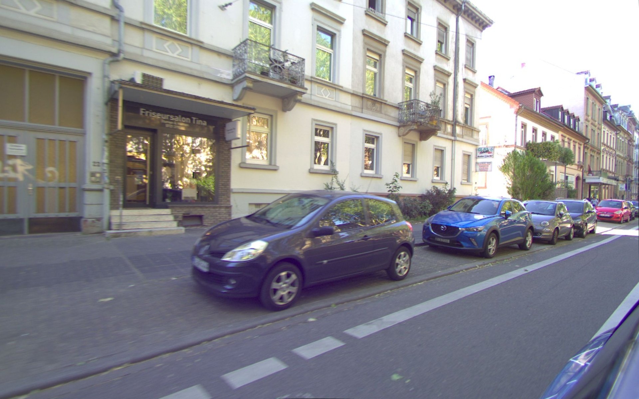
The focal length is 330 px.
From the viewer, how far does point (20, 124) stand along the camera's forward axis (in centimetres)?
735

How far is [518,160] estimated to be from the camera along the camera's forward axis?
2546 cm

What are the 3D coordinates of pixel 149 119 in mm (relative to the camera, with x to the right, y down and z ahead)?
(-4482, -1980, 8962)

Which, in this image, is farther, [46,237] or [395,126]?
[395,126]

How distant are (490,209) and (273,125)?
7232 millimetres

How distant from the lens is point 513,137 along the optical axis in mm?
25741

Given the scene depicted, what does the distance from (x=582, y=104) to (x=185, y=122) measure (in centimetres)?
4786

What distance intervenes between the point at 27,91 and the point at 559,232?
16128mm

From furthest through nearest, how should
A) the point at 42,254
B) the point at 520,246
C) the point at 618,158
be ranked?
the point at 618,158, the point at 520,246, the point at 42,254

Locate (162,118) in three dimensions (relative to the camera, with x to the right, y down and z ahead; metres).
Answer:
(-4.24, -2.07, 9.17)

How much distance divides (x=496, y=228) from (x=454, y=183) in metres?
11.8

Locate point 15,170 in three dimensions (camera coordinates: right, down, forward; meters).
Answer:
(-6.74, -0.55, 7.42)

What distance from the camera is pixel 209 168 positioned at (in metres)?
10.7

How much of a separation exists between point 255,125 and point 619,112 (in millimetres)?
67104

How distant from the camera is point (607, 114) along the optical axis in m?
48.0

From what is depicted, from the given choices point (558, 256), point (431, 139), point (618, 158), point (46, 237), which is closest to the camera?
point (46, 237)

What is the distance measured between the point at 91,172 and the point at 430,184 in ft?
50.7

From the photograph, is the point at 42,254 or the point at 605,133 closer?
the point at 42,254

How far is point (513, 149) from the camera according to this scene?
2574 cm

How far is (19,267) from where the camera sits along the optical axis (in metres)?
5.06

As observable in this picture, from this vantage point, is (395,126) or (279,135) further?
(395,126)

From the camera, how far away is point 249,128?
439 inches

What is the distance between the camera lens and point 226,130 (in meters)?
10.3
